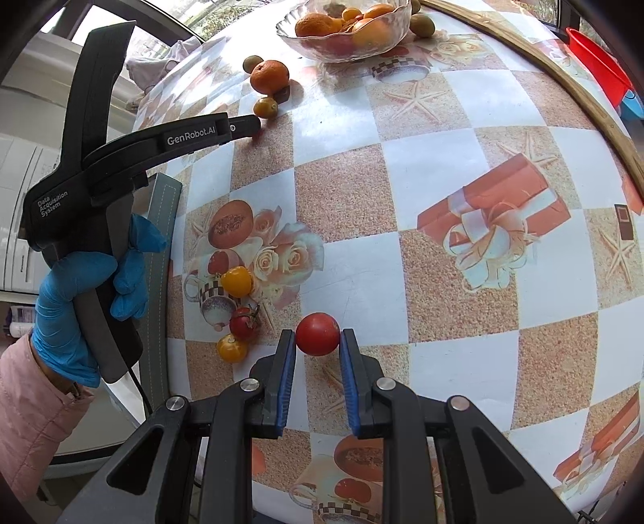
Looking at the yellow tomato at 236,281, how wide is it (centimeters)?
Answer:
2.2 centimeters
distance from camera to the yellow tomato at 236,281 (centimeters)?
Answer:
16.4 centimeters
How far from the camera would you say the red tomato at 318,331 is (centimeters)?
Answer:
11.6 centimeters
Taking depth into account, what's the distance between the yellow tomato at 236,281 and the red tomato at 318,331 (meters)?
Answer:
0.078 meters
